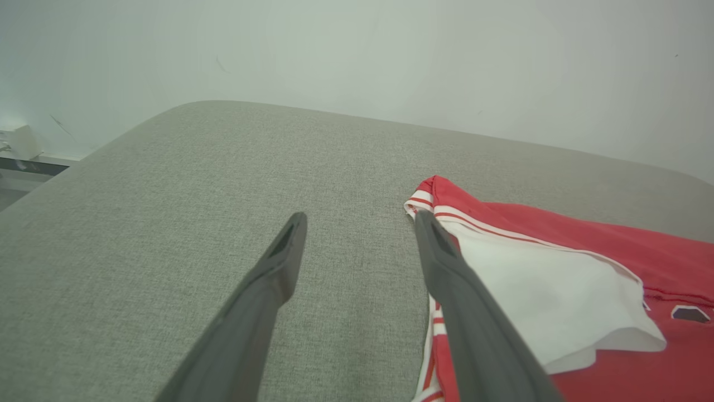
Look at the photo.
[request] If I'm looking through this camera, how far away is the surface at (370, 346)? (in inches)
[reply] 6.5 in from the camera.
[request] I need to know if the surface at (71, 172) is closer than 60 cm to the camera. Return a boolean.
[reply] True
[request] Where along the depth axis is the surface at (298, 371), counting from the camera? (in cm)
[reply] Around 15.0 cm.
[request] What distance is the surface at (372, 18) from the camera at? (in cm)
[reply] It's about 50.4 cm away.
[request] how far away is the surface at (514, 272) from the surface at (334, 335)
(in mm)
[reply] About 130 mm.
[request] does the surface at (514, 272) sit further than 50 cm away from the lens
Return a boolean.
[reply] False
